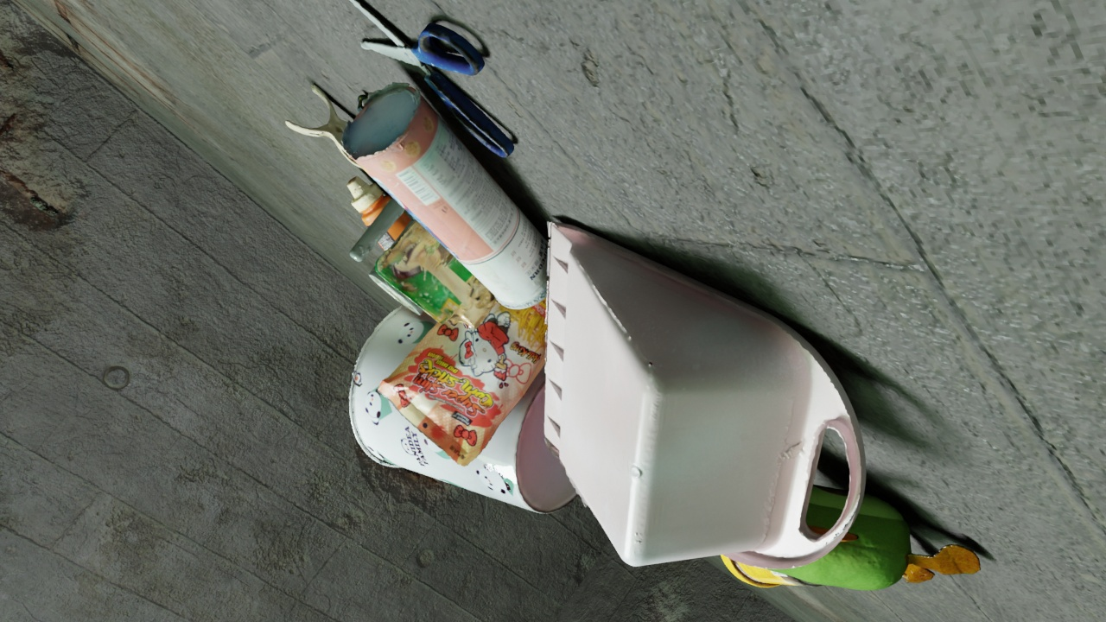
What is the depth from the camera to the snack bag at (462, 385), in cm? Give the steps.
Edges: (538, 306), (424, 435)
Actual size across the line of sight ≈ 18.1 cm
Size in pixels = √((538 - 424)² + (435 - 306)²) = 172 px
Focal length ≈ 790 px
Distance = focal length × actual size / size in pixels = 790 × 18.1 / 172 = 83.1 cm
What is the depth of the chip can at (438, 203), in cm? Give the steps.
Edges: (360, 110), (545, 295)
Actual size across the line of sight ≈ 21.0 cm
Size in pixels = √((545 - 360)² + (295 - 110)²) = 262 px
Distance = focal length × actual size / size in pixels = 790 × 21.0 / 262 = 63.3 cm
